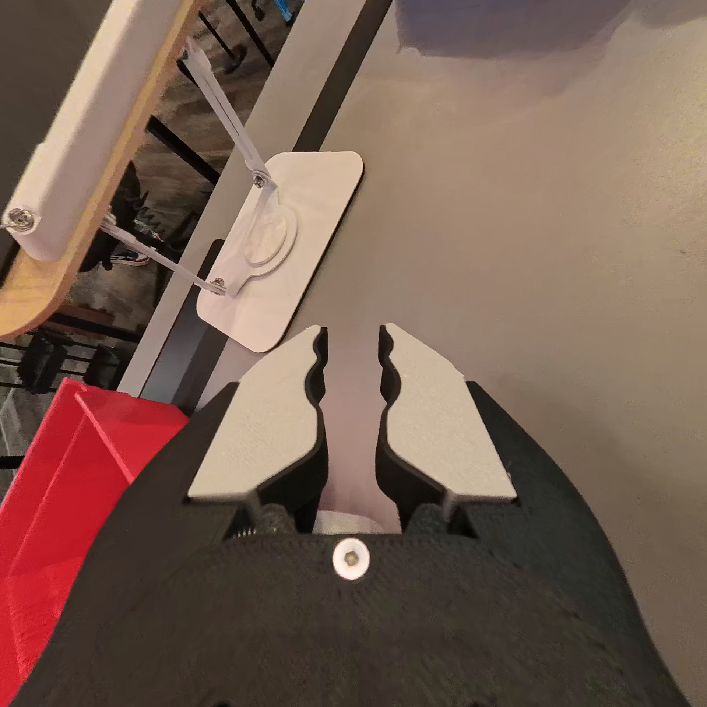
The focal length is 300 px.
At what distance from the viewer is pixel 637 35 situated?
0.199 m

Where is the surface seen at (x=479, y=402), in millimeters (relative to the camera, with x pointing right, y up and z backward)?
(36, -14, -85)

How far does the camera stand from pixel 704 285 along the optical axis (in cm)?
15.3

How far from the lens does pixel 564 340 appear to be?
177 mm

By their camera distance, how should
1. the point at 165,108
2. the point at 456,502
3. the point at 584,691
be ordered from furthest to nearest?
the point at 165,108 > the point at 456,502 > the point at 584,691

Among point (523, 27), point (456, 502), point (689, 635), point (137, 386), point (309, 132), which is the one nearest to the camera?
point (456, 502)

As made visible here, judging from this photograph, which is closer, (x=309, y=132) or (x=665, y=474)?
(x=665, y=474)

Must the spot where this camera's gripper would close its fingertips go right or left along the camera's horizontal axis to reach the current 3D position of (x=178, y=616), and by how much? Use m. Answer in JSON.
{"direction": "left", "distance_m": 0.025}

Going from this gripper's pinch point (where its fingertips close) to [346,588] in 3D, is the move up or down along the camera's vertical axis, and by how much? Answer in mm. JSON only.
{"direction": "down", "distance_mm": 47}

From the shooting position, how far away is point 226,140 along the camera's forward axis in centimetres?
205.6

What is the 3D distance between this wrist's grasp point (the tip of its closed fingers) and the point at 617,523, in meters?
0.161

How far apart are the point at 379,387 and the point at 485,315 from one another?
0.300 feet

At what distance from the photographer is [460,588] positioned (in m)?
0.046

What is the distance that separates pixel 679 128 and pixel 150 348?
544mm

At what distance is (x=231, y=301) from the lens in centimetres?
33.9

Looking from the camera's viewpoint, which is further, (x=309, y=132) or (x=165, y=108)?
(x=165, y=108)

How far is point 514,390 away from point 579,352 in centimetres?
4.0

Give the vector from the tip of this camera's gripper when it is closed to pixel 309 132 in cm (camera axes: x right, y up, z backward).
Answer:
(-5.3, 25.2, -21.1)

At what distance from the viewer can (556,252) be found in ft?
0.626

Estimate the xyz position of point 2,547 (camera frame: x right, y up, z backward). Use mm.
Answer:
(-322, -178, -273)

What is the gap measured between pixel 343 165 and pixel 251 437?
12.42 inches

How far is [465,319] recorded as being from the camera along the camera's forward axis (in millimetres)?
209

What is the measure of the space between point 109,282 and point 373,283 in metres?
3.019

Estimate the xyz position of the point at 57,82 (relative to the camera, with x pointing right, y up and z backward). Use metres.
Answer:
(-0.166, 0.152, -0.167)

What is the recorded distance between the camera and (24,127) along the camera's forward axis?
16.4 centimetres

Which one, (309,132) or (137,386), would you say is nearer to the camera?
(309,132)

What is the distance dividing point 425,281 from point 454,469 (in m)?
0.187
